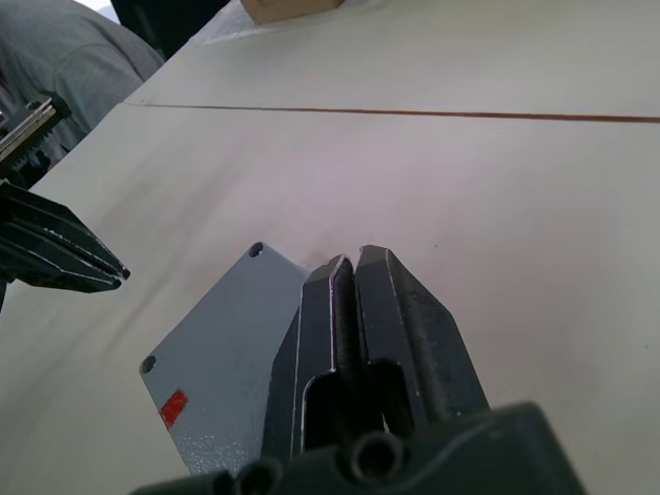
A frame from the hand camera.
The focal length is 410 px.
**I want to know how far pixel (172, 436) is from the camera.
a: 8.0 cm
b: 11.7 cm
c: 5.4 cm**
b: 11.7 cm

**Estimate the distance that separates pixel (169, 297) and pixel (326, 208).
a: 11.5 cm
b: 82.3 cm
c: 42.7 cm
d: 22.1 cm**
a: 11.5 cm

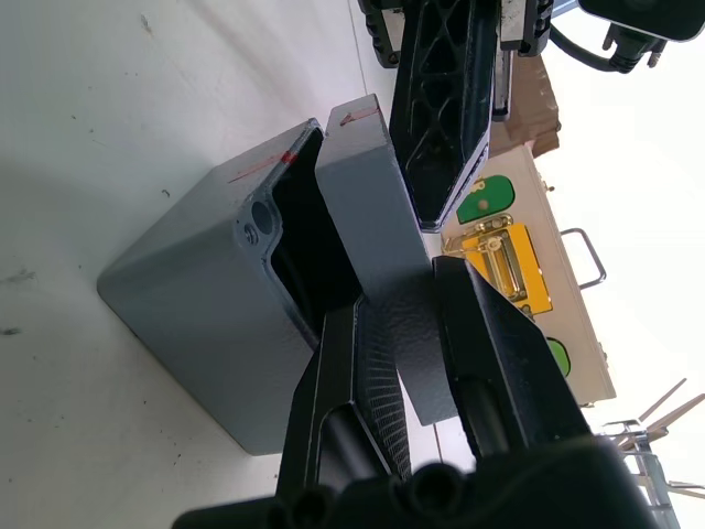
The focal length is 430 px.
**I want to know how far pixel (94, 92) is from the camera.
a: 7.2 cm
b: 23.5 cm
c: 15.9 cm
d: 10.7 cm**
d: 10.7 cm

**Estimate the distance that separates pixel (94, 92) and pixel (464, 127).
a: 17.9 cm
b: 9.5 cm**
b: 9.5 cm

